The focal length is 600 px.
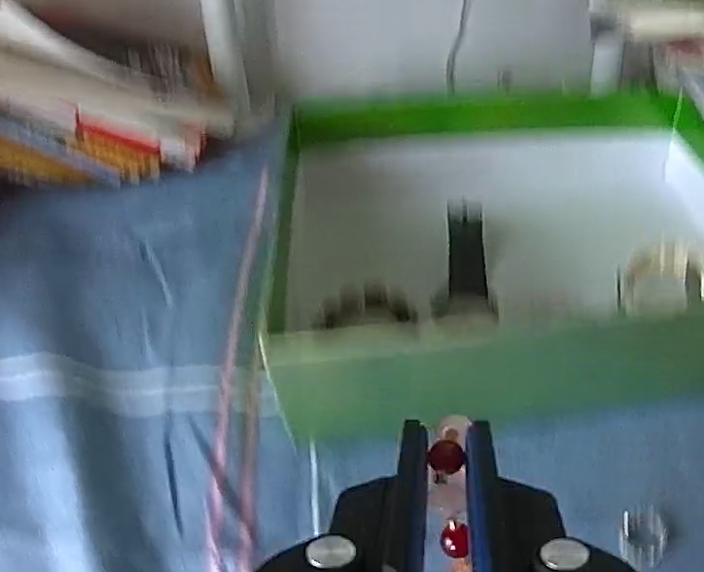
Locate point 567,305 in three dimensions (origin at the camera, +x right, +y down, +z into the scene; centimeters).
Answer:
(12.0, 1.1, 32.0)

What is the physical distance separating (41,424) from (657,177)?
0.444m

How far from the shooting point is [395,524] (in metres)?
0.086

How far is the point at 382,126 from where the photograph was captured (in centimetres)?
37.7

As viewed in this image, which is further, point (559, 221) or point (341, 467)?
point (559, 221)

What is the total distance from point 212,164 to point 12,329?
0.201 meters

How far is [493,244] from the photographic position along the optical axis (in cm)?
36.5

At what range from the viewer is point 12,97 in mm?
357

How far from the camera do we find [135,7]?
1.666 ft

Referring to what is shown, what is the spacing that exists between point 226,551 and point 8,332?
0.727 ft

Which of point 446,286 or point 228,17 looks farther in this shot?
point 228,17

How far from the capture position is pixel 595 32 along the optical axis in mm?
307

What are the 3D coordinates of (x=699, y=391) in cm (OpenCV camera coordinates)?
(17.3, 5.4, 26.0)

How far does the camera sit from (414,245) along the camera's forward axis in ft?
1.205

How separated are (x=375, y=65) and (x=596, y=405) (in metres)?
0.421

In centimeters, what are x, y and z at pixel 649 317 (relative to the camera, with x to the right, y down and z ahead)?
(11.8, 1.3, 21.8)

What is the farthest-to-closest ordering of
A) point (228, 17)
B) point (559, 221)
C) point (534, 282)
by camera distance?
point (228, 17) > point (559, 221) > point (534, 282)

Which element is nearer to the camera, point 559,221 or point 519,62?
point 559,221

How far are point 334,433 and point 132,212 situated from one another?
257mm

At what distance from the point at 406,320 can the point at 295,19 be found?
35.6 cm

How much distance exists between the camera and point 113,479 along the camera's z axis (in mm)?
267

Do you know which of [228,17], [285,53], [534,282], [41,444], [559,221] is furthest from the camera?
[285,53]

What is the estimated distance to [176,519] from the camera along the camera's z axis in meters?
0.252
